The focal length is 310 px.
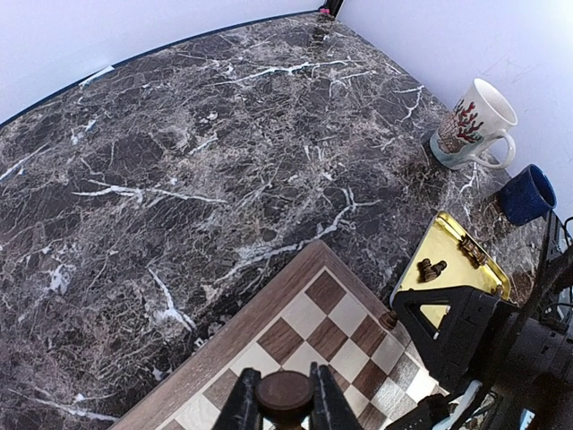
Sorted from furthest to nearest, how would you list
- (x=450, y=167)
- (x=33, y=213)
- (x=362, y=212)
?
(x=450, y=167)
(x=362, y=212)
(x=33, y=213)

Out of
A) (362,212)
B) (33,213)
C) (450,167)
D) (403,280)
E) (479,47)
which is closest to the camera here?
(33,213)

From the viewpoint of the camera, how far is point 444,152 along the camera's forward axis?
1.444 ft

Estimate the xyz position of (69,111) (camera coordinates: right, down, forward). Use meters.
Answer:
(-0.273, -0.136, 0.320)

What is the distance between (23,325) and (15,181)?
6.52 inches

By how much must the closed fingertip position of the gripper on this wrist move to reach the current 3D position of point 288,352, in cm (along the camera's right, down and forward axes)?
(0.6, 5.9, 14.6)

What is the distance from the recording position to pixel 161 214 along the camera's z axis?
0.297 metres

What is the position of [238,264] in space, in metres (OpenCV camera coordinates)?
(-0.039, 0.047, 0.295)

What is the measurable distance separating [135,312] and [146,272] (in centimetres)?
3.9

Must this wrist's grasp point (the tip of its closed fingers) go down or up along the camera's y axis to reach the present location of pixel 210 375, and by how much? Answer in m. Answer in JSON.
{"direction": "down", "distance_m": 0.069}

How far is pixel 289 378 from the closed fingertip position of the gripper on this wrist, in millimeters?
16

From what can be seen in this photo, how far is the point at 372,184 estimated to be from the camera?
1.279 ft

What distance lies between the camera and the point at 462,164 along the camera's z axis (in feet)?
1.448

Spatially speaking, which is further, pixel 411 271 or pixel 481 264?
pixel 481 264

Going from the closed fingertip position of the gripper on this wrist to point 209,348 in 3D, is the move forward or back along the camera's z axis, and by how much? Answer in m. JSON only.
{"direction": "forward", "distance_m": 0.129}

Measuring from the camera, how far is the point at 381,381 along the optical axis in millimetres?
247

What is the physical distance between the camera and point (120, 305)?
0.809 feet

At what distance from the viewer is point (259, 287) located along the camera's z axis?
0.954 ft

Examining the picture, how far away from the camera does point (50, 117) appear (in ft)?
1.016

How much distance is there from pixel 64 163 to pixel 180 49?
25.8cm

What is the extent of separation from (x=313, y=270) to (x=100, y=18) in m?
0.426

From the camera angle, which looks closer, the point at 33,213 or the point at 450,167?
the point at 33,213

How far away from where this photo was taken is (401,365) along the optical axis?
0.850 feet

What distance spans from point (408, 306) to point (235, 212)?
193mm

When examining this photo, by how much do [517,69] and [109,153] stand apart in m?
0.735

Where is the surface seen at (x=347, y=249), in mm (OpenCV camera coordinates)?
(77, 37, 335)

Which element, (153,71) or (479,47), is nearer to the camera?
(153,71)
